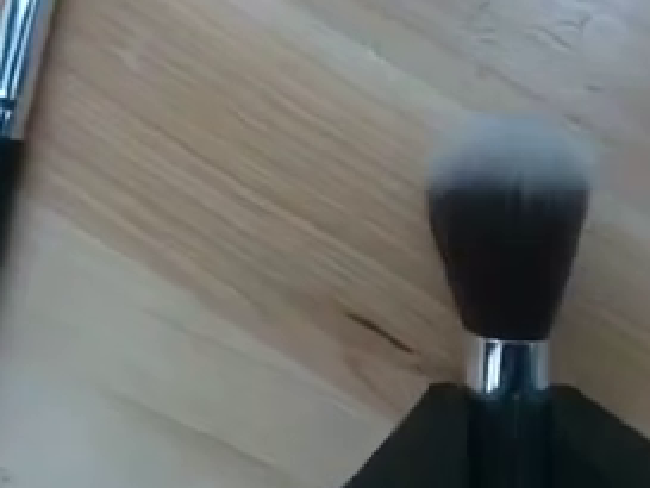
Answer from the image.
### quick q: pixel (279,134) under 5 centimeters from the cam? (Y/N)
N.

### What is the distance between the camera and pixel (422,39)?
Approximately 10.6 centimeters.

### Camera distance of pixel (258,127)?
Approximately 11.1 centimeters.

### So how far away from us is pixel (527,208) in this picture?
Approximately 9.8 centimeters.

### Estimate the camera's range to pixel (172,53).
Approximately 11.4 centimeters.

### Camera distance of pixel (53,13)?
Approximately 11.7 centimeters.

